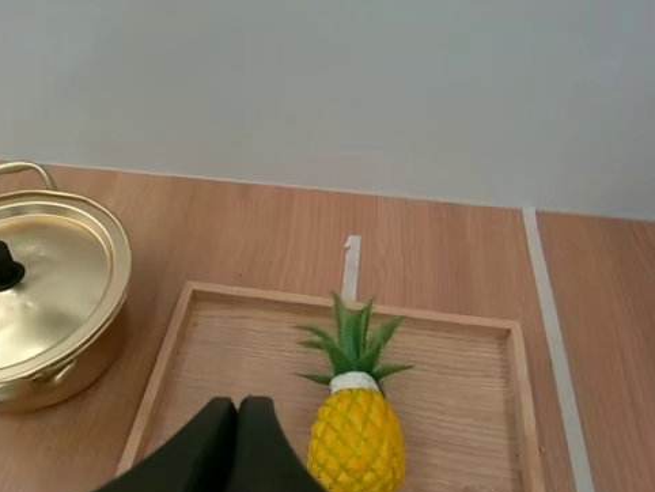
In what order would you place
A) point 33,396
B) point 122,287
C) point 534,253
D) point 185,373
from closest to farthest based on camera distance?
point 33,396, point 122,287, point 185,373, point 534,253

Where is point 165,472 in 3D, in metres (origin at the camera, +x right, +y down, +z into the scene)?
(-0.024, 0.033, 0.074)

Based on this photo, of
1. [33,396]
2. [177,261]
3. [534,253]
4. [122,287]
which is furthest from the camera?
[534,253]

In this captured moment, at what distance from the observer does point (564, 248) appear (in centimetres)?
55.1

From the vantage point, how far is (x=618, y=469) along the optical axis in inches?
14.80

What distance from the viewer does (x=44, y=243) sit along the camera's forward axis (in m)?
0.398

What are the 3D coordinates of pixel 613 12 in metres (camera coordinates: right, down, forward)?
(0.206, -0.168, 0.399)

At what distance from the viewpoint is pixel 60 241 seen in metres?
0.404

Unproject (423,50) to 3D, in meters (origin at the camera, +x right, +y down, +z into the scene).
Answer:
(0.075, -0.154, 0.431)

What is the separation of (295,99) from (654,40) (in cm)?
27.8

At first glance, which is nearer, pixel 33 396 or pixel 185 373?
pixel 33 396

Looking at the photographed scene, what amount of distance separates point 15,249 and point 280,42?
26.4 cm

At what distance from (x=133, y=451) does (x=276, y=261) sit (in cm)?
22.7

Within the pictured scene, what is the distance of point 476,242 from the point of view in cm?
55.3

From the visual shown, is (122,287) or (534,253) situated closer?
(122,287)

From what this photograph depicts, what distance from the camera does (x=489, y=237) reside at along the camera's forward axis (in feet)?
1.827

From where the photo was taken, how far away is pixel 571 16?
404 millimetres

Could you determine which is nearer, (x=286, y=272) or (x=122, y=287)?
(x=122, y=287)

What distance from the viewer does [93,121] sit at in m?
0.507

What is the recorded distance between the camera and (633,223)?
0.589m

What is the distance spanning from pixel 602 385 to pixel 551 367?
0.041m

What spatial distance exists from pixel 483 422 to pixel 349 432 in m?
0.126

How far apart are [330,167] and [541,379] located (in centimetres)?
26.5
